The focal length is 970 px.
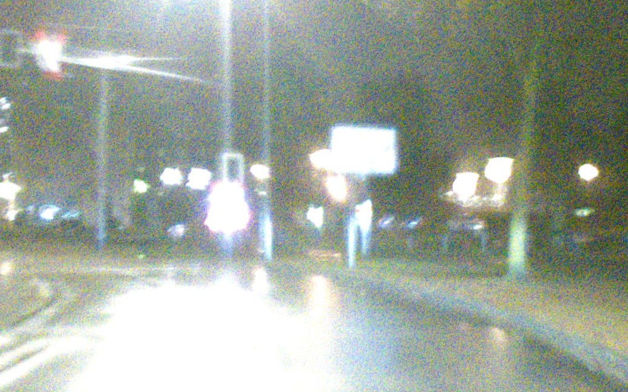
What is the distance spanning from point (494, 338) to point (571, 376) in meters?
2.70

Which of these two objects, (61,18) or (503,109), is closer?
(503,109)

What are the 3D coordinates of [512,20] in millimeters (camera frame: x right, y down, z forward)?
(4162, -3518, 20183)

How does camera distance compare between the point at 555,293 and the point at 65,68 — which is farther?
the point at 65,68

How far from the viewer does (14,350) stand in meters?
10.6

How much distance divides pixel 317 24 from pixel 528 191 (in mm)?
7524

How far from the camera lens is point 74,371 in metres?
9.18

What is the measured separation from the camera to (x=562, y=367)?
9814mm

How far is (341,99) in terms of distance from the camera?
80.0 feet

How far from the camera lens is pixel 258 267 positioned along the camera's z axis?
2716 centimetres

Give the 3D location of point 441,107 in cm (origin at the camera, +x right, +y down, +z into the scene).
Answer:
(325, -215, 2459)

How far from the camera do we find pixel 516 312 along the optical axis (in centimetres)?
1386

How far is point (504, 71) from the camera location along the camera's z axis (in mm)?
20935

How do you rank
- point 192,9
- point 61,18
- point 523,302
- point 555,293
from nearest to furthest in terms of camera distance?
point 523,302
point 555,293
point 61,18
point 192,9

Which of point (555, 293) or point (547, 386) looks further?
point (555, 293)

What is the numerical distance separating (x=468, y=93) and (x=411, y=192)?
9.21 ft

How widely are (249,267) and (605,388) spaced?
64.6ft

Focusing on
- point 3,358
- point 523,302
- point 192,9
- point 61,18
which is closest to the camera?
point 3,358

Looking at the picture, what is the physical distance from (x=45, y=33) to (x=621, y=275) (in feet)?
56.2

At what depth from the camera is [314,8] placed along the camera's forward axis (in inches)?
950

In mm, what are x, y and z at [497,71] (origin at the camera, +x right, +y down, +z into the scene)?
(4001, -2594, 21019)

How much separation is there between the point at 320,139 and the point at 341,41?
95.6 inches

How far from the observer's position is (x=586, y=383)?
8710 millimetres
